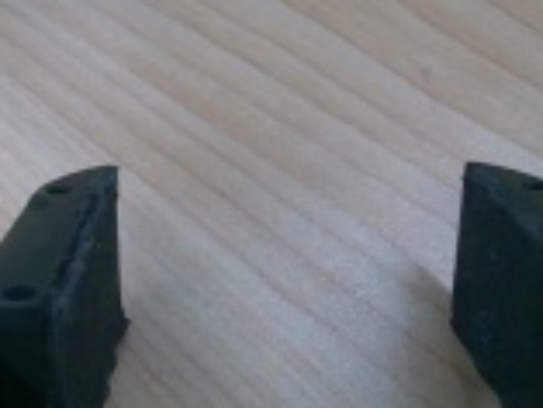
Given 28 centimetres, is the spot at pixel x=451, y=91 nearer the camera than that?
Yes.
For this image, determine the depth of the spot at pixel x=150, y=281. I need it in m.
Approximately 0.111 metres.
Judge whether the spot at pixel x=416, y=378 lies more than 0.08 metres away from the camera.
Yes.
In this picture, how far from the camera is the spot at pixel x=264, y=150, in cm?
Approximately 12.3 centimetres.
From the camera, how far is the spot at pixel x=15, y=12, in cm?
Approximately 13.5 centimetres.
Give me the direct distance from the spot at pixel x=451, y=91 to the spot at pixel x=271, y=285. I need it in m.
Approximately 0.048 metres.
